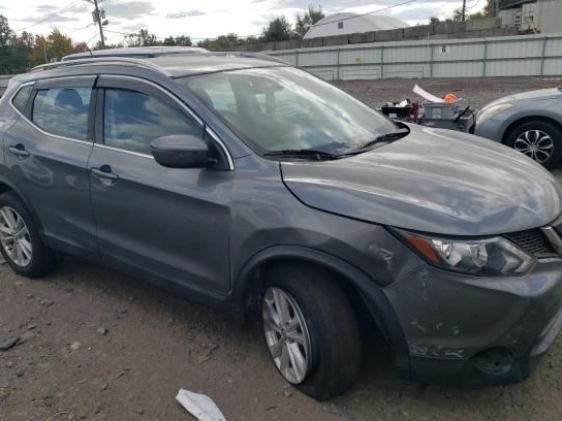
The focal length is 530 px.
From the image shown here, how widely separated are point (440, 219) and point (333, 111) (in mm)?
1434

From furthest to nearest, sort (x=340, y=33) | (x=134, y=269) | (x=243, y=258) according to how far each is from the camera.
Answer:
(x=340, y=33), (x=134, y=269), (x=243, y=258)

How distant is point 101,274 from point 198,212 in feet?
6.26

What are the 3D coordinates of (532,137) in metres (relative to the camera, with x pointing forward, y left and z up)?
(6.93, -3.26, 0.94)

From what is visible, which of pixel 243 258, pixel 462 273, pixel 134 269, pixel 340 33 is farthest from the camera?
pixel 340 33

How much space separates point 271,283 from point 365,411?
0.80m

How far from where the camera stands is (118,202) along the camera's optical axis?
336 centimetres

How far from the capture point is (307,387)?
2.79 meters

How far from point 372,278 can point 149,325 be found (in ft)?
6.15

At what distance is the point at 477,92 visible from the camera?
18.2m

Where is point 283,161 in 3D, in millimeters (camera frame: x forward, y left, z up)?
(2817, -13, 260)

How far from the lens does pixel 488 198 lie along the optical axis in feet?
8.16

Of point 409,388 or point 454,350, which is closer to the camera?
point 454,350

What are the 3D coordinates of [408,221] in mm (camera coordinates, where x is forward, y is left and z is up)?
(2332, -557, -47)

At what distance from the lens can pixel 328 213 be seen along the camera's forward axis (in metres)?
2.48

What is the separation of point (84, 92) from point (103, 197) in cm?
80

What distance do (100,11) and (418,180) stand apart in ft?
173

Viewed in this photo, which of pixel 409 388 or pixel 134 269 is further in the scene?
pixel 134 269

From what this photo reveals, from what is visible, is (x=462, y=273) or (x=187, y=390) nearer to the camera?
(x=462, y=273)

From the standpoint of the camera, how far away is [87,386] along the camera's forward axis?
3020 mm

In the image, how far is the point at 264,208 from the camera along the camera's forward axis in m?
2.67

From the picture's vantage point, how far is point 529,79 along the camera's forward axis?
21.5 m

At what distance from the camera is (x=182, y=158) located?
8.98 ft
